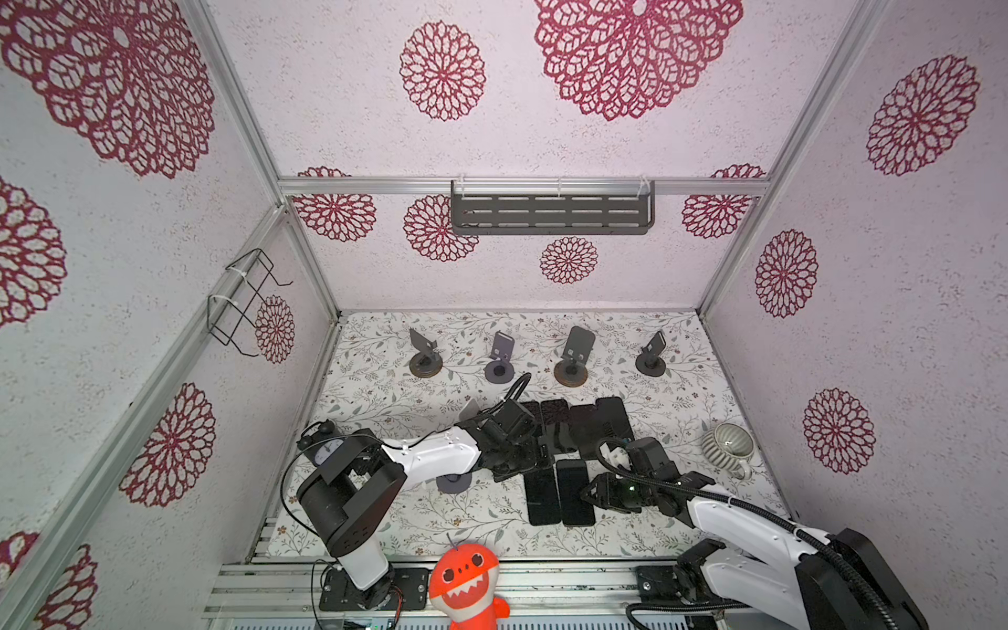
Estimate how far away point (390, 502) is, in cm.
48.0
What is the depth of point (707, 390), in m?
1.056
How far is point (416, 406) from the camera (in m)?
1.025
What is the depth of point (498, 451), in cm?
67.9
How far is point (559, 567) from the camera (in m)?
0.789
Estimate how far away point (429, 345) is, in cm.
107.5
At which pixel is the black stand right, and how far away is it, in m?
(649, 363), 1.072 m
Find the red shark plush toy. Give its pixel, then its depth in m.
(461, 573), 0.693 m
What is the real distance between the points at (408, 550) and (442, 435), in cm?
35.9
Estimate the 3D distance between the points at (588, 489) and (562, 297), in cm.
63.0
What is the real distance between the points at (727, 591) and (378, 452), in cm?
57.4
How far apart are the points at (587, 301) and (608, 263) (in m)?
0.150
